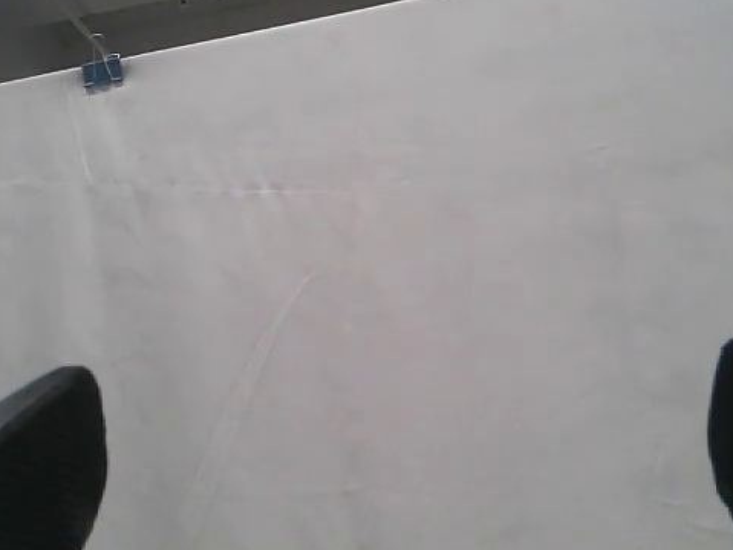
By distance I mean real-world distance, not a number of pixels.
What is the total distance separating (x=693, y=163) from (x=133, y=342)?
661 mm

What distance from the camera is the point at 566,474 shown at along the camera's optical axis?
75.6 cm

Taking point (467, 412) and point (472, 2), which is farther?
point (472, 2)

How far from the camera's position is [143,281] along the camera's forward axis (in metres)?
0.892

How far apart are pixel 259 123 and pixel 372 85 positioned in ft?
0.490

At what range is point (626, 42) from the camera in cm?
89.3

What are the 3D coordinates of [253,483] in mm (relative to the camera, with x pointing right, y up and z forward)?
(-117, -215, 800)

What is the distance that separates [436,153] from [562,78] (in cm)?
17.6

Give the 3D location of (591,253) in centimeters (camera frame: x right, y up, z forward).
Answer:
(24.5, 2.4, 82.0)

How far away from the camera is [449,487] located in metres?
0.768

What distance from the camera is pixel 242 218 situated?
898 mm

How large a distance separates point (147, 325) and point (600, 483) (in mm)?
515

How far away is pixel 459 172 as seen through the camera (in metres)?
0.873

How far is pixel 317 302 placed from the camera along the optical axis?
85.1 centimetres

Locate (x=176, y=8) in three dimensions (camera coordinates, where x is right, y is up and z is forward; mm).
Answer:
(-898, 1261, 3533)

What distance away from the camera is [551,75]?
2.933ft

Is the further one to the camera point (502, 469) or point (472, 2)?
point (472, 2)

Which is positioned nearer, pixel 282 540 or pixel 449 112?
pixel 282 540

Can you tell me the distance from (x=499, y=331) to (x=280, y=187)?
12.22 inches

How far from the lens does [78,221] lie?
93.0 cm

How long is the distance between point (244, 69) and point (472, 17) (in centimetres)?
29.8
